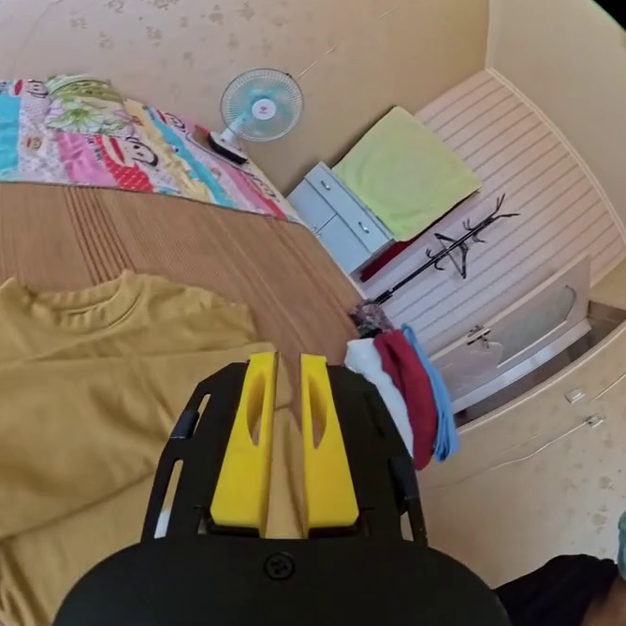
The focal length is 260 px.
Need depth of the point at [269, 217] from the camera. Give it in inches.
Looks like 34.6 in.
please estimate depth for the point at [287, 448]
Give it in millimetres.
The depth is 321 mm.
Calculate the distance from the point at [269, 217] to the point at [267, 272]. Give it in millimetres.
Looks like 342 mm.
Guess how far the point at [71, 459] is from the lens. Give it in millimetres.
The camera is 142 mm from the point at [71, 459].
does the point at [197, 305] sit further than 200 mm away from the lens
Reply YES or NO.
YES.
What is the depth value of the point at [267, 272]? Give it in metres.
Around 0.631 m.
